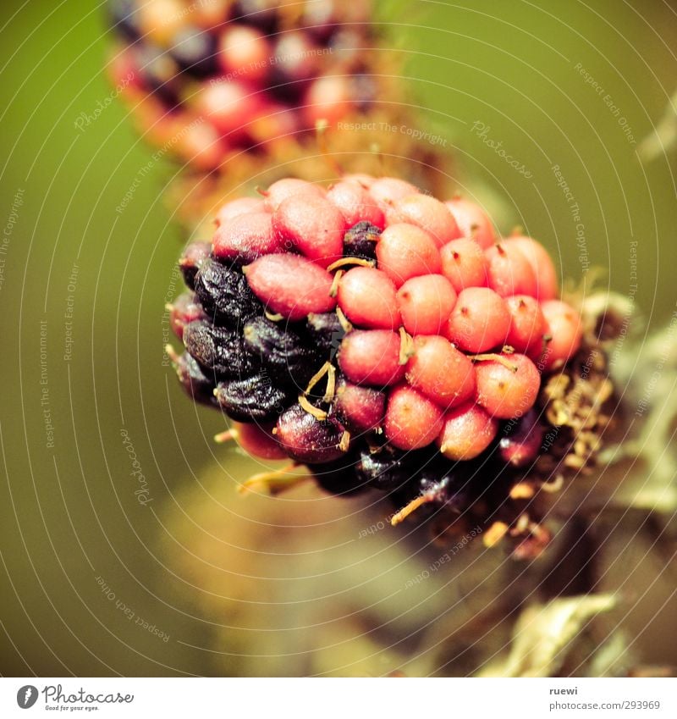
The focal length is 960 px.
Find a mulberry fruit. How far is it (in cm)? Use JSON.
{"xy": [380, 345], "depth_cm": 5.0}
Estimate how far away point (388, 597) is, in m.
0.064
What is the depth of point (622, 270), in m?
0.062
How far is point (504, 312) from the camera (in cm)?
5.1
